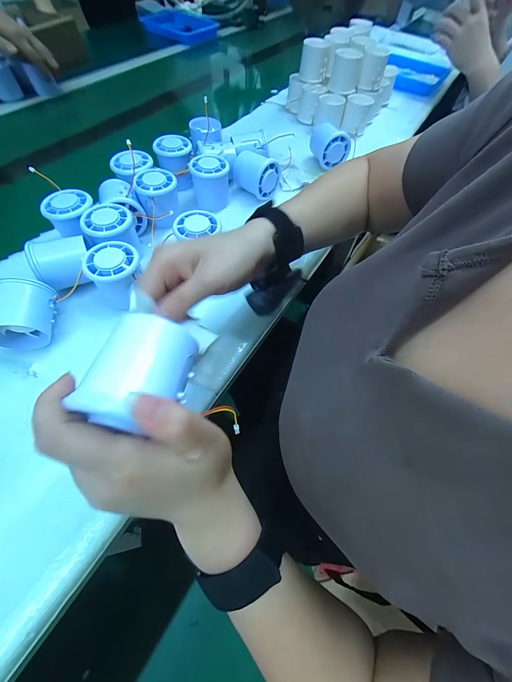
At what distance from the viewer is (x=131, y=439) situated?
0.123 m

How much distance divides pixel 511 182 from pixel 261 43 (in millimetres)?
1437

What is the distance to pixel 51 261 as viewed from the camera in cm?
28.1

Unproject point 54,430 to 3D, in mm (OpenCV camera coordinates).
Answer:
(-86, 38, 111)

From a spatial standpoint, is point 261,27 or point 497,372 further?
point 261,27

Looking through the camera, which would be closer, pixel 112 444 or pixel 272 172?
pixel 112 444

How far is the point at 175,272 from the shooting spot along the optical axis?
184 mm

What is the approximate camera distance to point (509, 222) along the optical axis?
126mm

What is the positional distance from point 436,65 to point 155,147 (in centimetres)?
96.8

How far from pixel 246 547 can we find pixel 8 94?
0.941 m

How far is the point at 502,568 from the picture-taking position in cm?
8.9

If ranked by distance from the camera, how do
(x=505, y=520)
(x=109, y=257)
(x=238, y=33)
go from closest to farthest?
1. (x=505, y=520)
2. (x=109, y=257)
3. (x=238, y=33)

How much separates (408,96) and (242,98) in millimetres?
680

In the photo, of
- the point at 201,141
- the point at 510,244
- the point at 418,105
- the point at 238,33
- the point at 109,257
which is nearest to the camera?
the point at 510,244

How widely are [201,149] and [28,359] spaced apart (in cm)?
36.4

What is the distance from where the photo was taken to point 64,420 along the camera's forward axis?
0.379 ft

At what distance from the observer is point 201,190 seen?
0.429 metres

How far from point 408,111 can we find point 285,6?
995 mm

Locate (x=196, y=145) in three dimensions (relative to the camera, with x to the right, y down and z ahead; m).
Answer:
(-0.091, -0.300, 0.400)

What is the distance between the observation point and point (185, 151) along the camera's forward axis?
38.5 centimetres

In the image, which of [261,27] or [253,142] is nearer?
[253,142]

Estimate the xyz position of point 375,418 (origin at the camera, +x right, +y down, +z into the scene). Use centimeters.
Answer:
(6.2, 4.1, 13.6)

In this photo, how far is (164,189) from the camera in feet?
1.112
